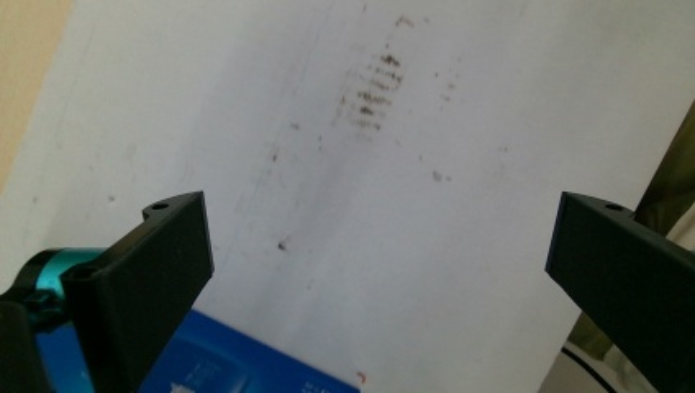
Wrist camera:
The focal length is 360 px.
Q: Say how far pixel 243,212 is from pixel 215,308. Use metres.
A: 0.089 m
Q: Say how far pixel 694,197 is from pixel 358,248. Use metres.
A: 0.388 m
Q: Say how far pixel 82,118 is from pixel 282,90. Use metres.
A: 0.176 m
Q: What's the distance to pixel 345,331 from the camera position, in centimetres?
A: 30.7 cm
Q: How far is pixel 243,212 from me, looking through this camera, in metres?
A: 0.303 m
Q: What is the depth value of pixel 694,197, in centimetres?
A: 39.0 cm
